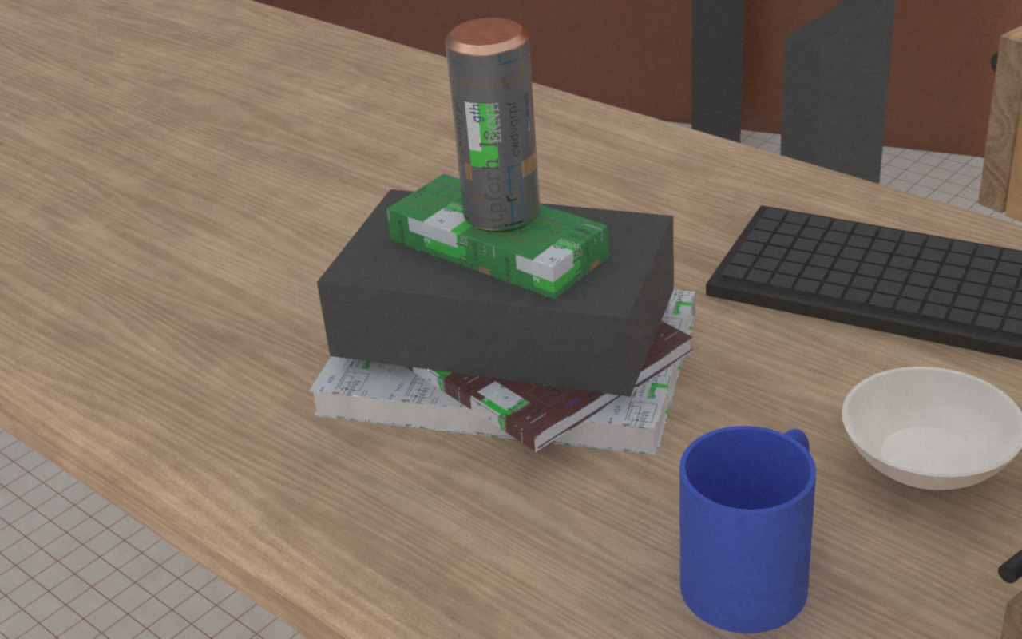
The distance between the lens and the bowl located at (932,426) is 903 mm.
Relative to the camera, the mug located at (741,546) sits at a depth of 735 mm.
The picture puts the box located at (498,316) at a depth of 899 mm.
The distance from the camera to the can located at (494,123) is 867 mm.
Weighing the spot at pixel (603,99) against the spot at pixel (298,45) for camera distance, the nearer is the spot at pixel (298,45).
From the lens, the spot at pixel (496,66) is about 846 mm away.
